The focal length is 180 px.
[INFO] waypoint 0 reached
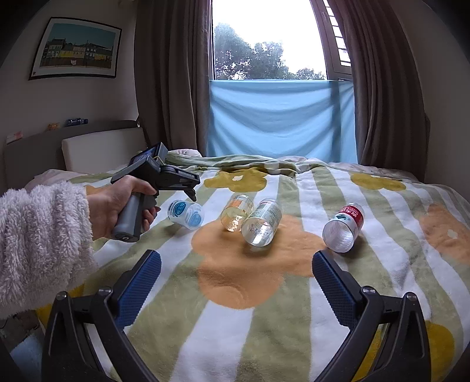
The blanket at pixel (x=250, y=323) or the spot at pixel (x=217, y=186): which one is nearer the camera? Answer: the blanket at pixel (x=250, y=323)
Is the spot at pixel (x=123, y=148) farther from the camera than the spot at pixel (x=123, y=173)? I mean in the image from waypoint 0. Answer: yes
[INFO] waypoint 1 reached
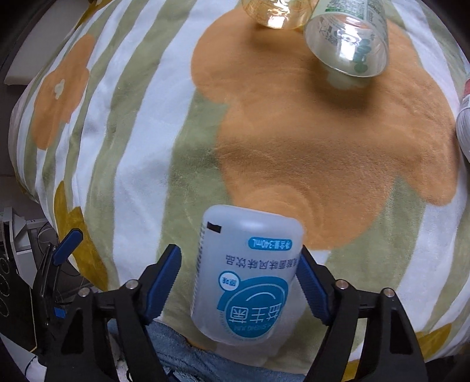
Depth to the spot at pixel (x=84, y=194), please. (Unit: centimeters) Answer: 19.5 centimetres
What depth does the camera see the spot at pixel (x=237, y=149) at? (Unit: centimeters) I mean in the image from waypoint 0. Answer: 127.2 centimetres
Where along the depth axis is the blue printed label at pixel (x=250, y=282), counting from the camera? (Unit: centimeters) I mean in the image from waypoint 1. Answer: 7.8 centimetres
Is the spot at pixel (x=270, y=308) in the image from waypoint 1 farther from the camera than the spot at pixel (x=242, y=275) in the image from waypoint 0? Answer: no
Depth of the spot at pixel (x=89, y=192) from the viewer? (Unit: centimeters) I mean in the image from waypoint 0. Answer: 51.2 centimetres
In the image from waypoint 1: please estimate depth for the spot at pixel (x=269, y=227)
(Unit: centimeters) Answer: 7.8 centimetres
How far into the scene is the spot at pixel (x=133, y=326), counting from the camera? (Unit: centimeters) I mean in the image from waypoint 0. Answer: 16.3 centimetres
